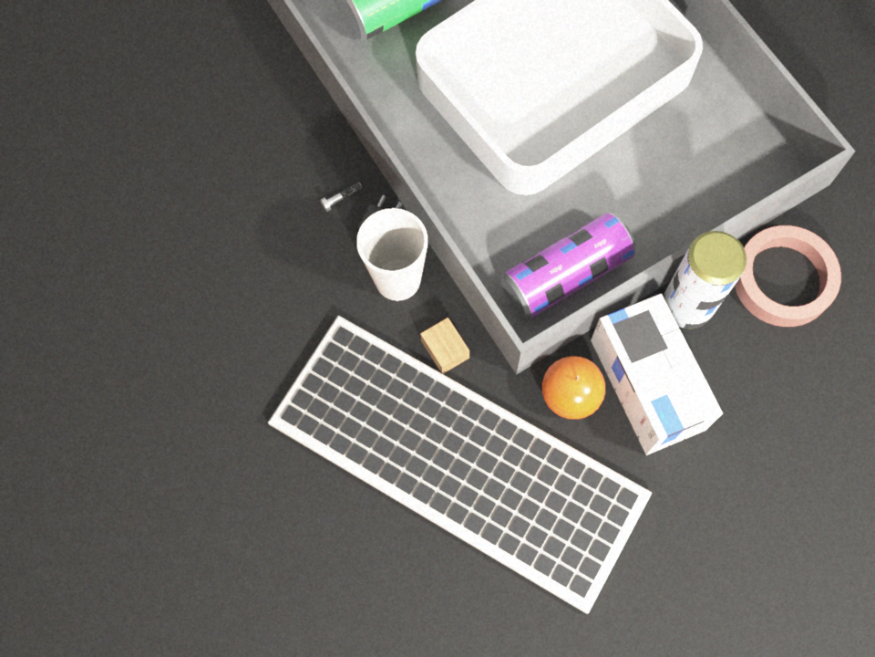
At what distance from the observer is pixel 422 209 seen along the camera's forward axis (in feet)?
3.390

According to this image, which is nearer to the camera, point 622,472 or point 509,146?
point 622,472

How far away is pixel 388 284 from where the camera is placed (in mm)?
1013

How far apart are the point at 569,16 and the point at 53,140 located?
593 millimetres

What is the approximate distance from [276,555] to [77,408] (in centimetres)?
25.4

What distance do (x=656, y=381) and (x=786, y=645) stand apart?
271 mm

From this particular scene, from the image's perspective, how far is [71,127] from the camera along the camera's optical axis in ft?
3.758

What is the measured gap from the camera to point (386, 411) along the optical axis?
1019 millimetres

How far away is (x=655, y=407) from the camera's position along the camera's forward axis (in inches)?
37.80

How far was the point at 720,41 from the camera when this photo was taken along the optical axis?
1.139 metres

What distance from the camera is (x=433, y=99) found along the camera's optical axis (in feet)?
3.703

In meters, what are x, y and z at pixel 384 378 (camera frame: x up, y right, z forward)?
(-0.050, -0.053, 1.030)

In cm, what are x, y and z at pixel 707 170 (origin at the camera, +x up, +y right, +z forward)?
(17.0, 29.1, 111.2)

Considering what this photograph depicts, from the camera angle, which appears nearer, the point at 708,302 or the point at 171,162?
the point at 708,302

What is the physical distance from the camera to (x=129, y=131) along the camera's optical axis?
1.142m

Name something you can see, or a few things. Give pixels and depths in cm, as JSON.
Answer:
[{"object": "bin", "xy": [552, 78], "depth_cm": 114.8}, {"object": "can", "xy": [705, 278], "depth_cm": 93.6}]

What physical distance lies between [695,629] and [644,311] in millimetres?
301
